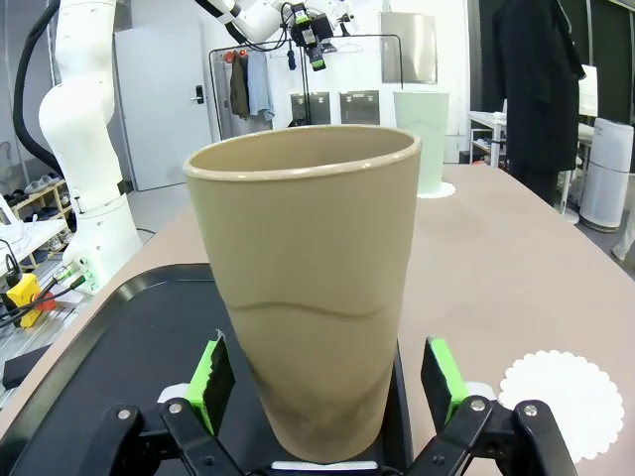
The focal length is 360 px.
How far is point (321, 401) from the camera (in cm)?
13.9
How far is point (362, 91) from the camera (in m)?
3.545
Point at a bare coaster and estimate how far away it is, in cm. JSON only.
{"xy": [563, 402], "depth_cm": 18.3}
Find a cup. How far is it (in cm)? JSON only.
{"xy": [309, 298], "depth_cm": 10.9}
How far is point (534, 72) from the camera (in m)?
1.471
